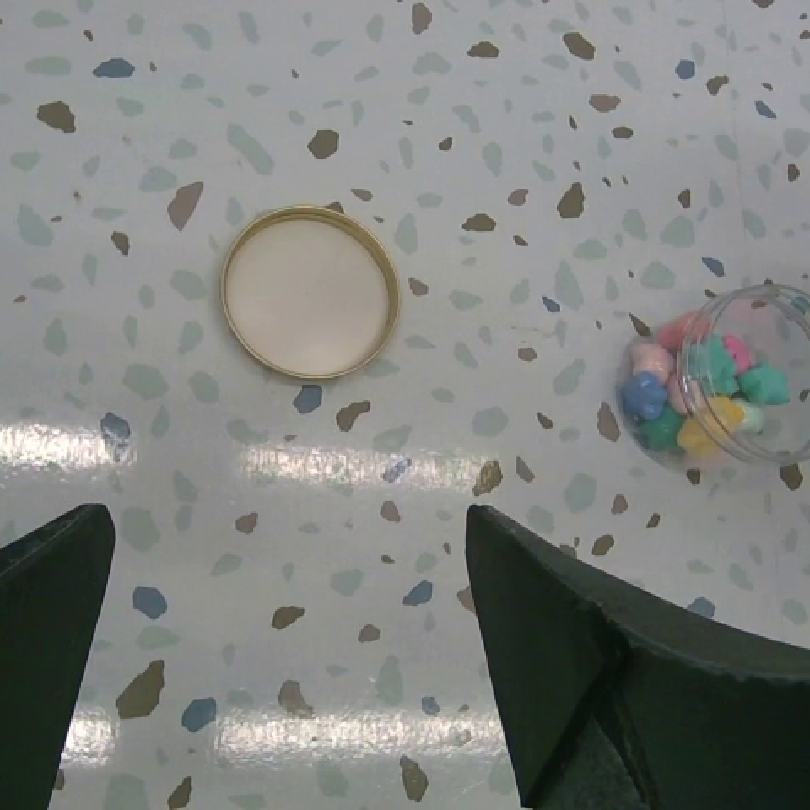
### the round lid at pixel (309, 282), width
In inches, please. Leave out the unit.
3.4

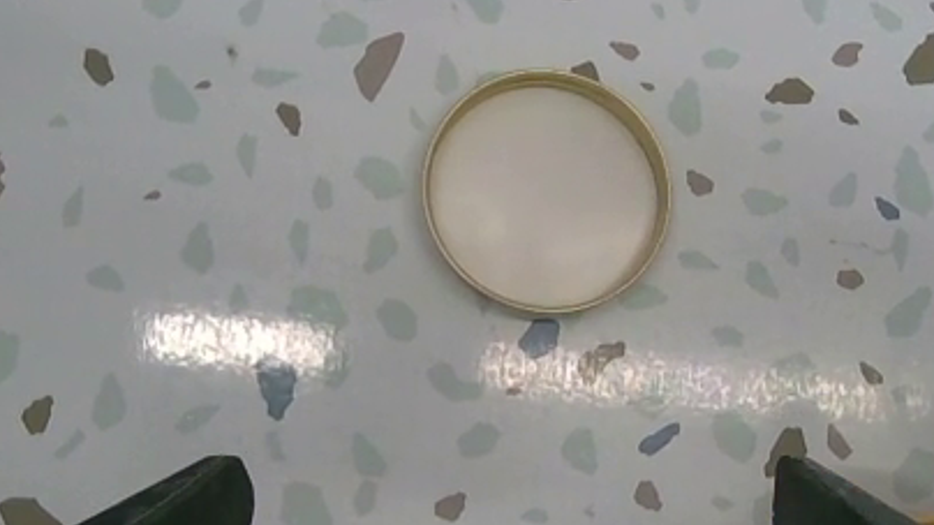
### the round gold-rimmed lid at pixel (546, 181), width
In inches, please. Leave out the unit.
3.4

